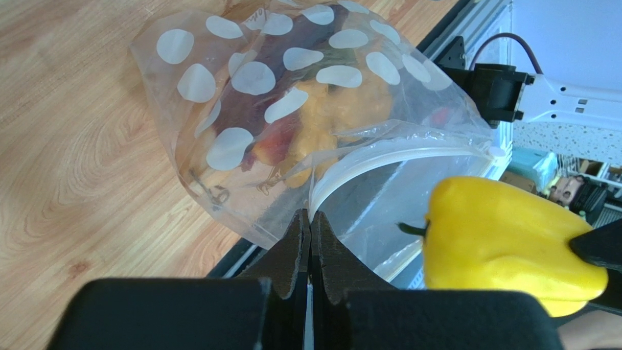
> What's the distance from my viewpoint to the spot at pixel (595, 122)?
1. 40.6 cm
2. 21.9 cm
1. 40.6 cm
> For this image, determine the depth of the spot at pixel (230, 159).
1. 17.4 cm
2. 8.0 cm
1. 17.4 cm
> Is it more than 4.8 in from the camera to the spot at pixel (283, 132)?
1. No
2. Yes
2. Yes
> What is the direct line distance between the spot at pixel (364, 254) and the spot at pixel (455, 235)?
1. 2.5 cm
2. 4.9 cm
2. 4.9 cm
